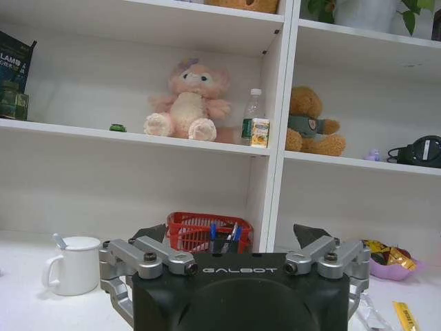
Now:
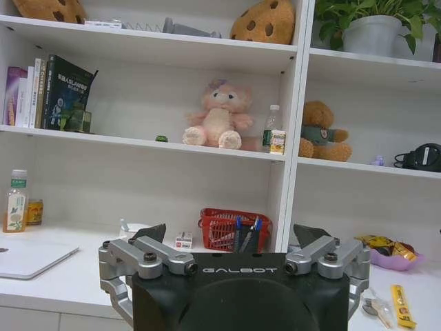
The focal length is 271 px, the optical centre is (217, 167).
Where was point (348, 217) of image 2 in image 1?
[337, 219]
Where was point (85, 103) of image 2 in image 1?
[20, 83]
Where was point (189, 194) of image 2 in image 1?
[155, 195]
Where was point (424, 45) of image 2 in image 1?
[420, 27]
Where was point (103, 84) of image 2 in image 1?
[47, 61]
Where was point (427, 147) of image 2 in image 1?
[427, 140]
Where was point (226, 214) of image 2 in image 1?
[199, 219]
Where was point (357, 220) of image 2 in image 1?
[347, 222]
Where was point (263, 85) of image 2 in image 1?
[242, 67]
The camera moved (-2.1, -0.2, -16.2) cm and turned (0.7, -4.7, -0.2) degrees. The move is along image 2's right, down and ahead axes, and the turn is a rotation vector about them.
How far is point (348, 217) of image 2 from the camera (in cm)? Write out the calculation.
Same point in image 1: (337, 219)
Lens distortion: small
Without the rotation = (337, 219) rotated by (-0.7, 4.7, 0.2) degrees = (365, 225)
Shift in x = 365 − 348 = 17 px
Pixels from centre = 365 − 217 = 148 px
Depth = (focal length × move right − pixels from centre × move ahead) / shift = (271 × (-2.1) − 148 × (-16.2)) / 17 = (-569.1 − (-2397.6)) / 17 = 1828.5 / 17 = 107.6 cm
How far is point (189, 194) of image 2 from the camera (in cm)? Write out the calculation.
Same point in image 1: (155, 195)
Lens distortion: small
Without the rotation = (155, 195) rotated by (-0.7, 4.7, 0.2) degrees = (178, 198)
Shift in x = 178 − 189 = -11 px
Pixels from centre = 178 − 217 = -39 px
Depth = (focal length × move right − pixels from centre × move ahead) / shift = (271 × (-2.1) − (-39) × (-16.2)) / (-11) = (-569.1 − 631.8) / (-11) = -1200.9 / (-11) = 109.2 cm
